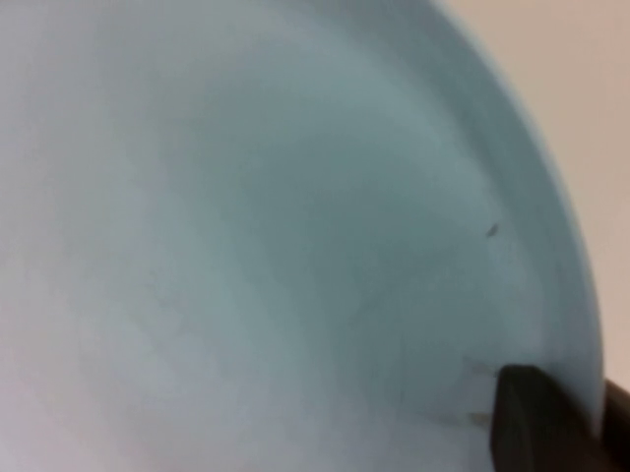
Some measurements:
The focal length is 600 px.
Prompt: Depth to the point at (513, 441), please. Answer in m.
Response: It's 0.103 m away.

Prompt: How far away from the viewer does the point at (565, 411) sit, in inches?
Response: Depth: 3.8 in.

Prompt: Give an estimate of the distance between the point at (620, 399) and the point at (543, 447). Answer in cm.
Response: Around 2.3 cm.

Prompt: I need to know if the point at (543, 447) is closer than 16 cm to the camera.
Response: Yes

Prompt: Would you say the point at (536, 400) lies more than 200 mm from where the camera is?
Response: No

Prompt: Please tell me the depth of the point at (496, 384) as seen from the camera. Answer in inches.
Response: Maybe 5.1 in.

